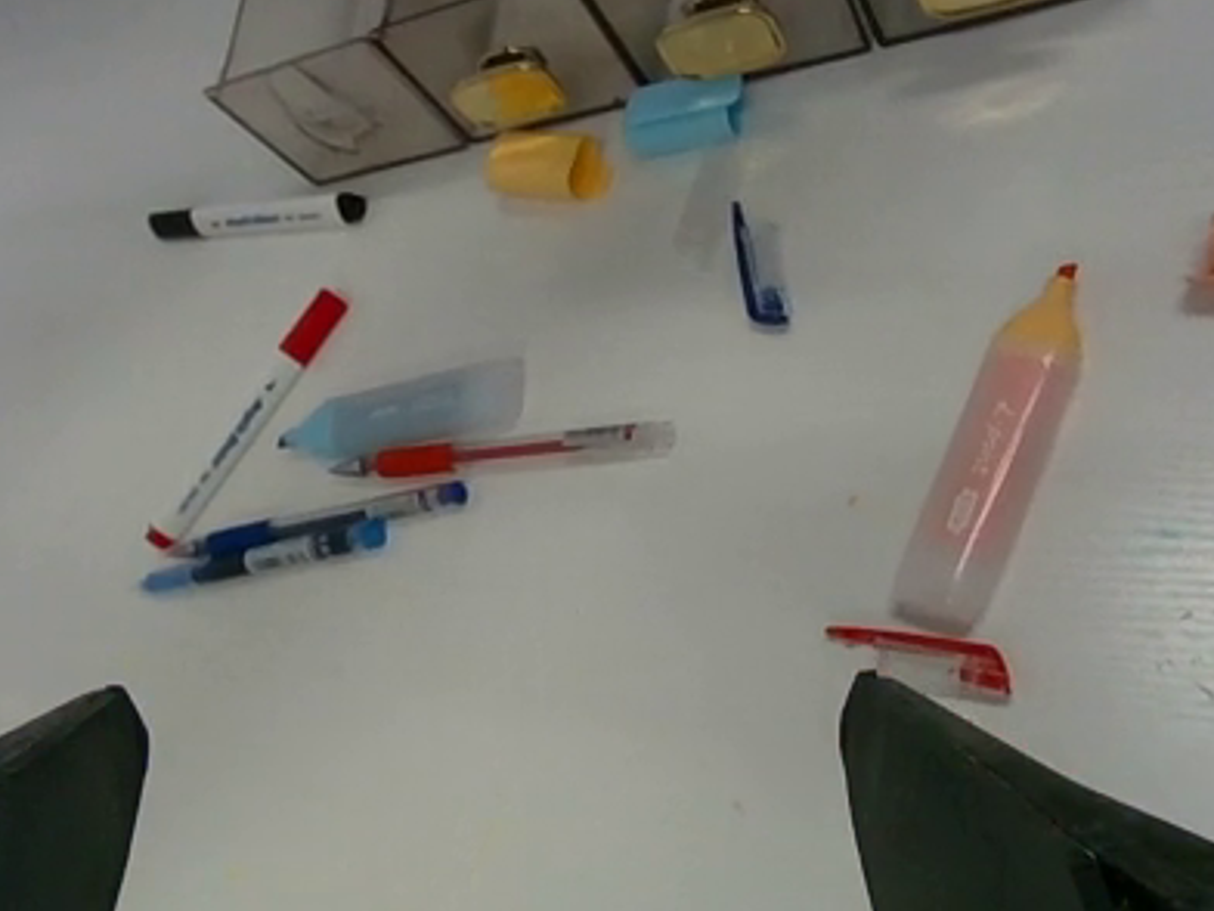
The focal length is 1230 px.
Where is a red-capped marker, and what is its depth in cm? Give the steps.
Pixel: (323, 314)
Opposite edges: (156, 547), (337, 295)
Size in the image = √((337 − 156)² + (547 − 295)²) = 310 px
Physical size ≈ 12.1 cm
Depth = focal length × physical size / size in the image = 1230 × 12.1 / 310 = 48.0 cm
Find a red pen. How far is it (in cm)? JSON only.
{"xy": [639, 438], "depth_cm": 39.0}
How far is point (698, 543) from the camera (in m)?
0.37
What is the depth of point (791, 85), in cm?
40.6
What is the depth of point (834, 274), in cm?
37.5
